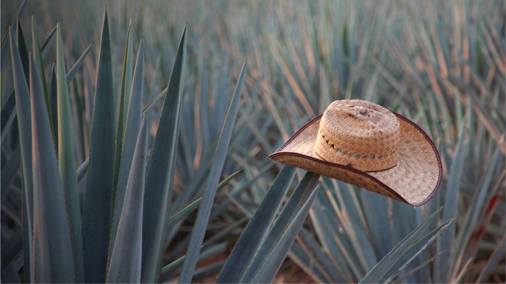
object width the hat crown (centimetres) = 18.0
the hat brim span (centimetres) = 37.4
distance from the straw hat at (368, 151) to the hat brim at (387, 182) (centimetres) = 7.9
